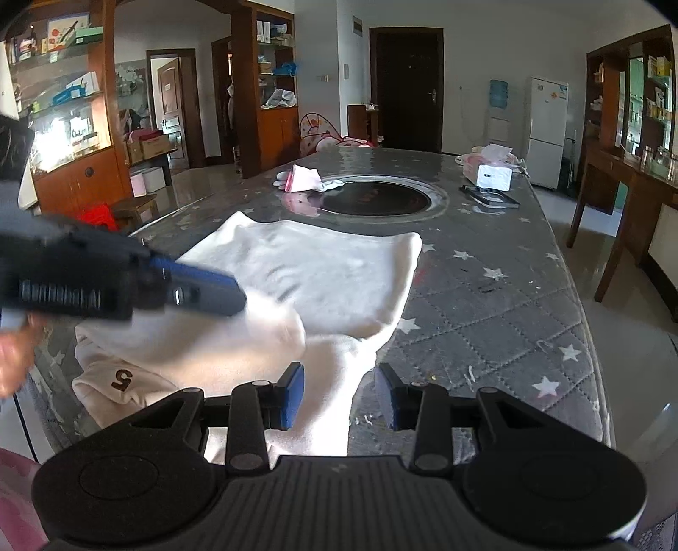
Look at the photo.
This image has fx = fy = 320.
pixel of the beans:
Not in view
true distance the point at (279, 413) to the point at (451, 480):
6 cm
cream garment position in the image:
(322, 276)
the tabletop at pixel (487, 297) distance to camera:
30 cm
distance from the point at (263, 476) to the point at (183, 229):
52 cm
